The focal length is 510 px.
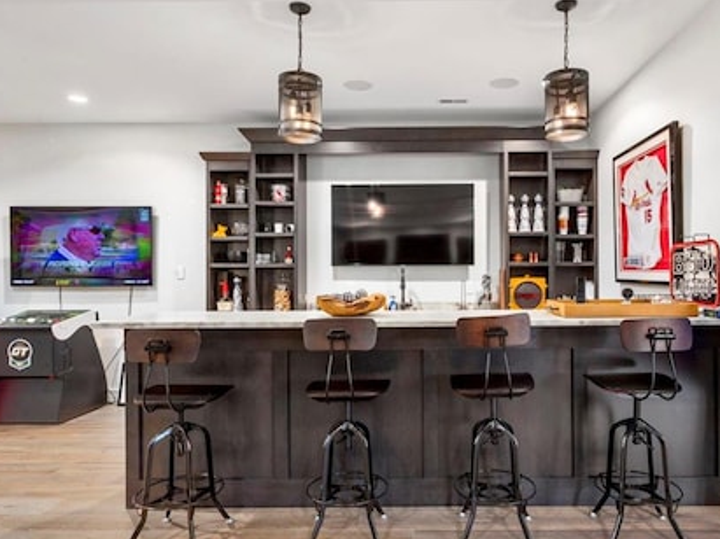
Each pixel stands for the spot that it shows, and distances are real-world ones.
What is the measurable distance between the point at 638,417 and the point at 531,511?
78 cm

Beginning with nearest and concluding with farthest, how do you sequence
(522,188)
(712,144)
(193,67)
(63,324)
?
(712,144) → (63,324) → (193,67) → (522,188)

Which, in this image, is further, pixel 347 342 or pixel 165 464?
pixel 165 464

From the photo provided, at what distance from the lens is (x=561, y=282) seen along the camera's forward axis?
15.4 feet

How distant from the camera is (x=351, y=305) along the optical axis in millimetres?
2708

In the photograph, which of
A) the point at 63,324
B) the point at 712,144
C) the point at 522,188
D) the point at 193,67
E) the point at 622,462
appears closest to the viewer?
the point at 622,462

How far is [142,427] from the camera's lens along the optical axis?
2917 millimetres

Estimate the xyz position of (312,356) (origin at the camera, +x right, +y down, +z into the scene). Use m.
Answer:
(-0.24, 0.47, 2.82)

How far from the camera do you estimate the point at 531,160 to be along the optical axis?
474 cm

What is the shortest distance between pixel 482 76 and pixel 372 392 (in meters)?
2.60

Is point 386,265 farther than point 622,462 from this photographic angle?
Yes

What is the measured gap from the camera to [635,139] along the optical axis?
11.8 feet

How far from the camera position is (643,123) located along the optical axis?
11.3ft

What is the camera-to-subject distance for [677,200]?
2947mm

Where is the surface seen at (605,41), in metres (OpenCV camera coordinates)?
(1.56, -1.45, 3.09)

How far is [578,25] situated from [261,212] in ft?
10.8

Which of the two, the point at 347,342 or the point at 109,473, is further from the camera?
the point at 109,473

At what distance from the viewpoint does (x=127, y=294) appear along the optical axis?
551 centimetres

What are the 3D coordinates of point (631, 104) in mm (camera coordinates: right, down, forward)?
(2056, -1252, 3658)

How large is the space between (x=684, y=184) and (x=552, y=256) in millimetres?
1641

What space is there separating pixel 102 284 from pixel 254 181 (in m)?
1.92

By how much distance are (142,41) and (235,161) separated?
1580 mm

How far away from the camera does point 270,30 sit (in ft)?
10.6
